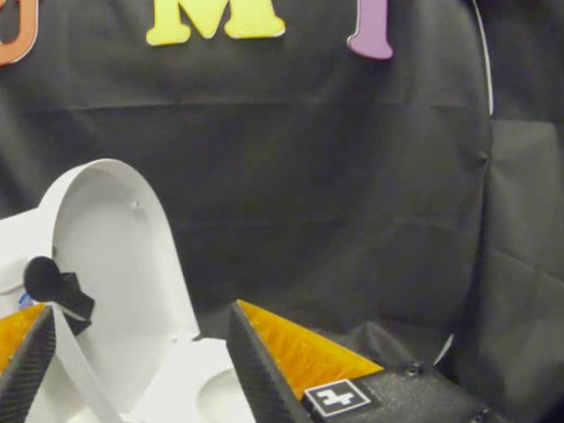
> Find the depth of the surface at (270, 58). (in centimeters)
85.4 cm
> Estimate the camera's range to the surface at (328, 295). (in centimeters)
114.4 cm
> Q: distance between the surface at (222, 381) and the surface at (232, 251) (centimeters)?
58.7 cm
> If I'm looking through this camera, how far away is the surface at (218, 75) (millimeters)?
870 mm
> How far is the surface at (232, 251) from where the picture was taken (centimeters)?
108.8 cm
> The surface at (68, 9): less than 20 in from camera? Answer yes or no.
no
